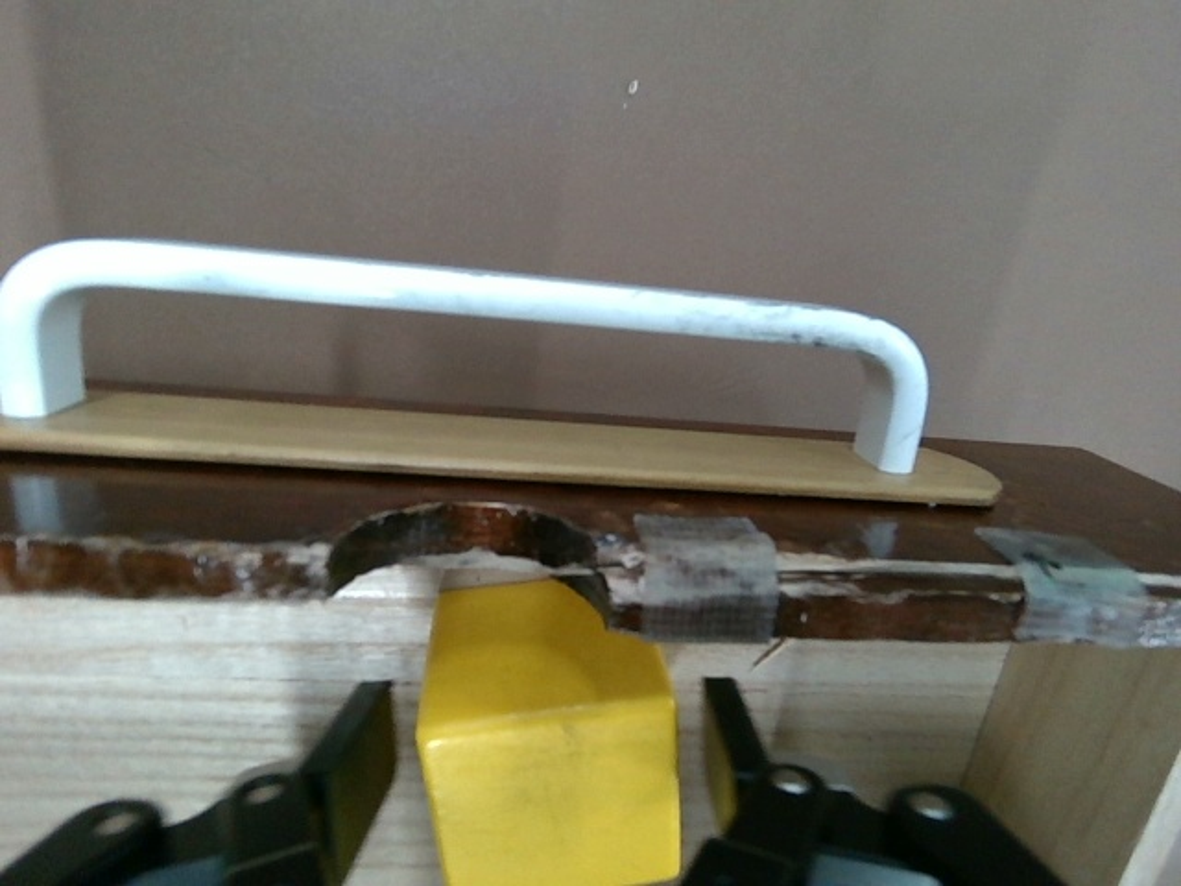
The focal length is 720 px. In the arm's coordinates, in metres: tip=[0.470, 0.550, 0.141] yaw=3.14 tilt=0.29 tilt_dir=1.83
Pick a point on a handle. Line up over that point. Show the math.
Handle: pixel (43, 287)
Going straight down, the gripper lands at: (548, 705)
Error right in the picture ≈ -0.075 m
Error up in the picture ≈ 0.100 m
Picture right, in the arm's axes = (cos(yaw), sin(yaw)) = (cos(3.14), sin(3.14)) = (-1.000, 0.002)
Picture up, in the arm's axes = (-sin(yaw), cos(yaw)) = (-0.002, -1.000)
Move = error right × picture right + error up × picture up = -0.075 × (-1.000, 0.002) + 0.100 × (-0.002, -1.000) = (0.075, -0.100) m
Target = tip + move = (0.470, 0.550) + (0.075, -0.100) = (0.545, 0.450) m
Length of the move = √(0.075² + (-0.100)²) = 0.125 m
Already lined up (within 0.02 m)? 0.125 ≥ 0.02, so no
